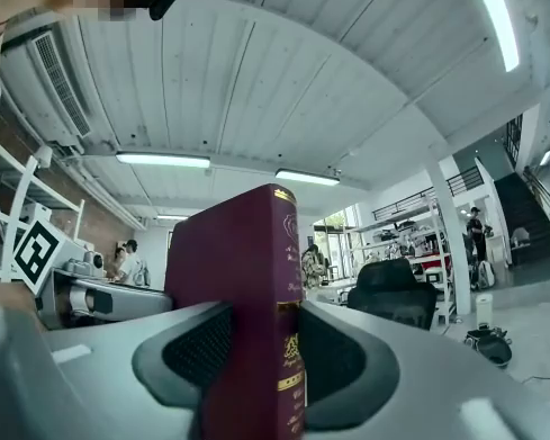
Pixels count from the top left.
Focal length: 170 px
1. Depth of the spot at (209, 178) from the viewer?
approx. 3.11m
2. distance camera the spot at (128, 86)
approx. 1.11m
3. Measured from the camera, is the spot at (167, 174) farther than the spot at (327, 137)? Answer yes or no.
yes
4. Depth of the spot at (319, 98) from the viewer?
approx. 1.65m
